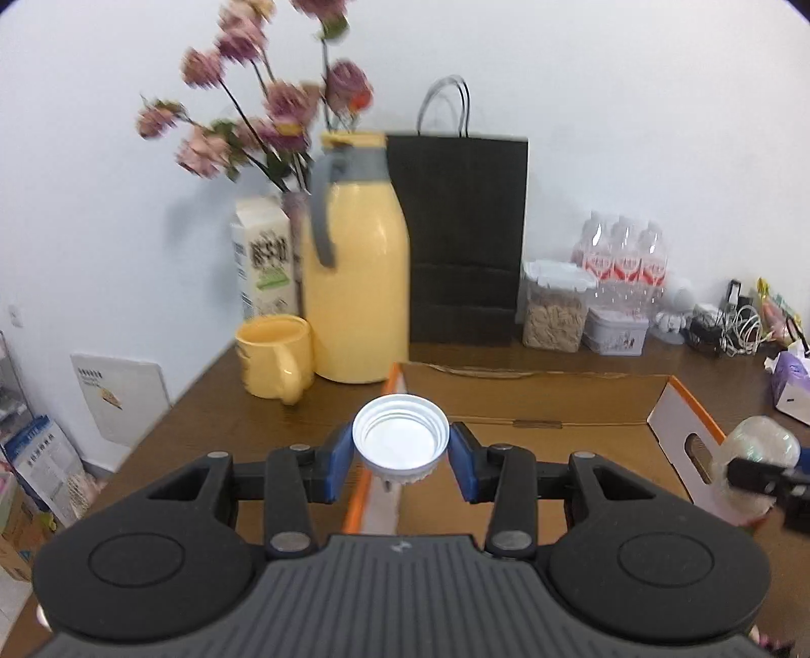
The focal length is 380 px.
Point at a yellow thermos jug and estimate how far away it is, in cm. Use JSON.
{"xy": [355, 250], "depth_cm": 42.7}
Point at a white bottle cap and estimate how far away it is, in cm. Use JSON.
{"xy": [400, 433], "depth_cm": 14.7}
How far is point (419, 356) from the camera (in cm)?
57.7
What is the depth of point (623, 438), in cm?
37.7
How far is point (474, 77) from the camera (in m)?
0.535
